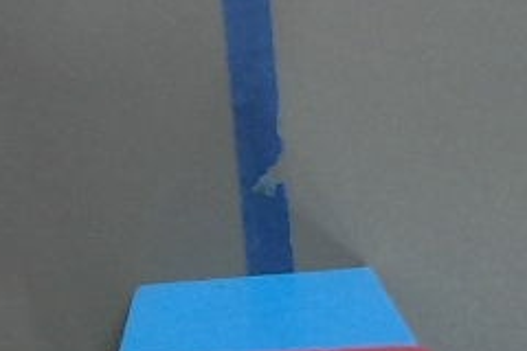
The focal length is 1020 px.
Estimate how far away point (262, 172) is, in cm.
21.2
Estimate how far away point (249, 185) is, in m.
0.213
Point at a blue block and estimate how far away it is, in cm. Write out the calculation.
Position in the image: (183, 321)
Edge pixels: (128, 322), (393, 306)
Size in the image = sqrt((393 - 128)^2 + (322 - 306)^2) = 265 px
True size ≈ 4.7 cm
Depth = focal length * true size / size in the image = 1020 * 4.7 / 265 = 18.1 cm
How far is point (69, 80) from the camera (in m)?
0.210
